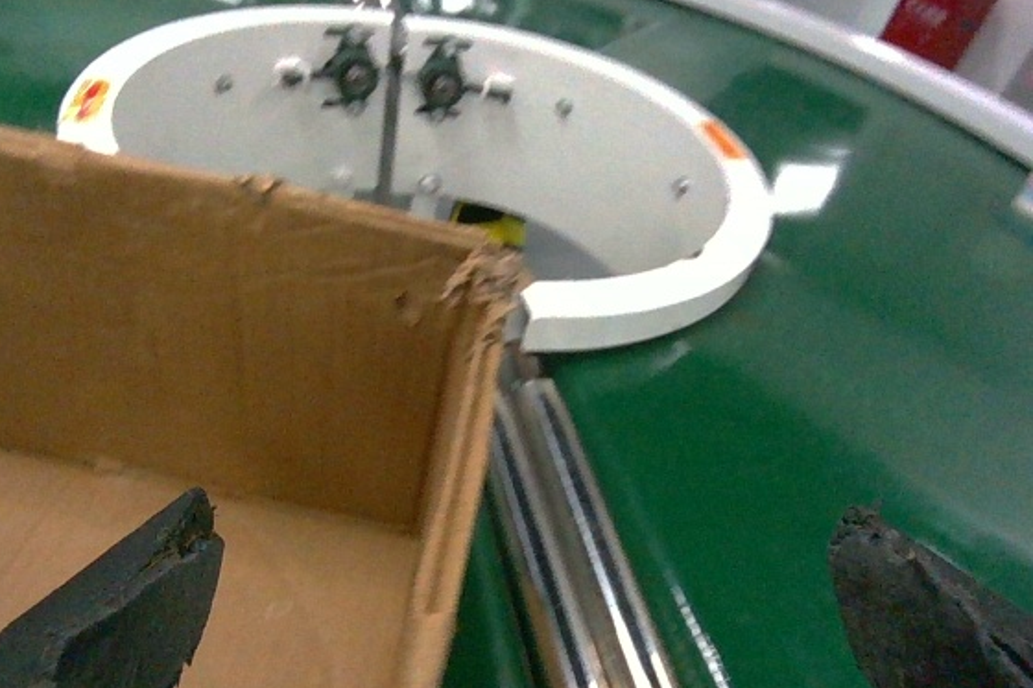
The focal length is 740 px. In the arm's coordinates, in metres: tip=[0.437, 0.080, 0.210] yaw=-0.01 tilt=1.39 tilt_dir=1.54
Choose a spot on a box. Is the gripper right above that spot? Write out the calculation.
Box: at (131, 316)
Going straight down, the gripper lands: below the picture
Gap right in the picture ≈ -0.132 m
Gap up in the picture ≈ 0.180 m
Picture right, in the arm's axes = (cos(yaw), sin(yaw)) = (cos(-0.01), sin(-0.01)) = (1.000, -0.010)
Picture up, in the arm's axes = (-sin(yaw), cos(yaw)) = (0.010, 1.000)
Move = gap right × picture right + gap up × picture up = -0.132 × (1.000, -0.010) + 0.180 × (0.010, 1.000) = (-0.130, 0.181) m
New position = tip + move = (0.437, 0.080) + (-0.130, 0.181) = (0.307, 0.261) m
Length of the move = √((-0.130)² + 0.181²) = 0.223 m
Lined up (within 0.02 m)? 0.223 ≥ 0.02, so no
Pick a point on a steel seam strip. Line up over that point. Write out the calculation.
Steel seam strip: at (591, 593)
Going straight down, the gripper lands: below the picture
Gap right in the picture ≈ 0.101 m
Gap up in the picture ≈ 0.154 m
Picture right, in the arm's axes = (cos(yaw), sin(yaw)) = (cos(-0.01), sin(-0.01)) = (1.000, -0.010)
Picture up, in the arm's axes = (-sin(yaw), cos(yaw)) = (0.010, 1.000)
Move = gap right × picture right + gap up × picture up = 0.101 × (1.000, -0.010) + 0.154 × (0.010, 1.000) = (0.103, 0.153) m
New position = tip + move = (0.437, 0.080) + (0.103, 0.153) = (0.540, 0.233) m
Length of the move = √(0.103² + 0.153²) = 0.184 m
Lined up to begin with (within 0.02 m)? 0.184 ≥ 0.02, so no
